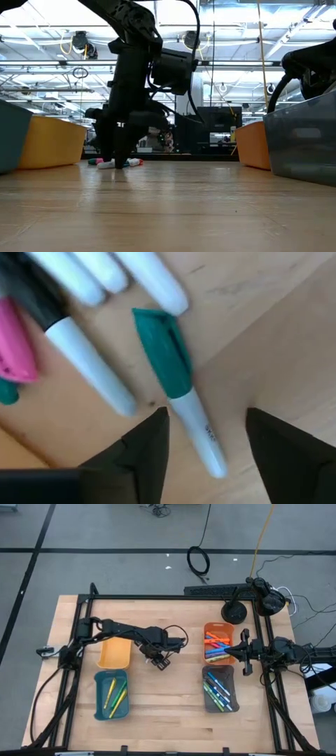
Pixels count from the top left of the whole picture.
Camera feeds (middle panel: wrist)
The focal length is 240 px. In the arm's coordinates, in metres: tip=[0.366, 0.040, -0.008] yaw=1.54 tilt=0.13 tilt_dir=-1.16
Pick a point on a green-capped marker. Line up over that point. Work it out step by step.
Green-capped marker: at (181, 390)
Where the gripper would land: (206, 416)
Error right in the image ~ -0.010 m
Error up in the image ~ 0.016 m
Image right, in the arm's axes = (cos(yaw), sin(yaw)) = (cos(1.54), sin(1.54)) = (0.031, 1.000)
Image up, in the arm's axes = (-sin(yaw), cos(yaw)) = (-1.000, 0.031)
Move = error right * image right + error up * image up = -0.010 * (0.031, 1.000) + 0.016 * (-1.000, 0.031) = (-0.016, -0.010) m
Goal = tip + move = (0.366, 0.040) + (-0.016, -0.010) = (0.350, 0.030) m
Distance to move = sqrt((-0.016)**2 + (-0.010)**2) = 0.019 m
Lined up already (within 0.02 m)? 0.019 < 0.02, so yes
